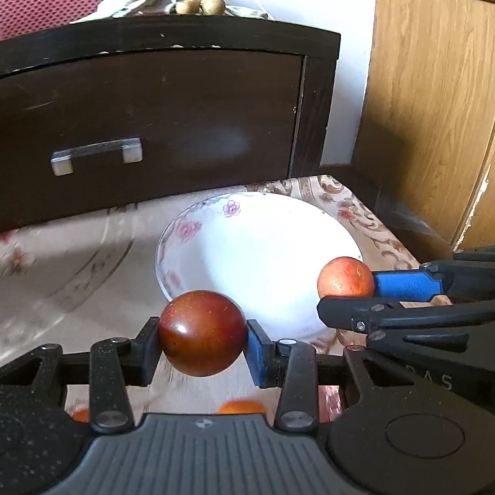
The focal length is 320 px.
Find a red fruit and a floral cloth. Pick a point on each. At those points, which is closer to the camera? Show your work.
Red fruit: at (201, 327), depth: about 12.5 cm
Floral cloth: at (74, 282), depth: about 28.6 cm
Depths: 12.5 < 28.6
Closer: red fruit
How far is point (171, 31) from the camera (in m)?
0.24
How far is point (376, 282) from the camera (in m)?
0.17
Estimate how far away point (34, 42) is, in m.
0.21
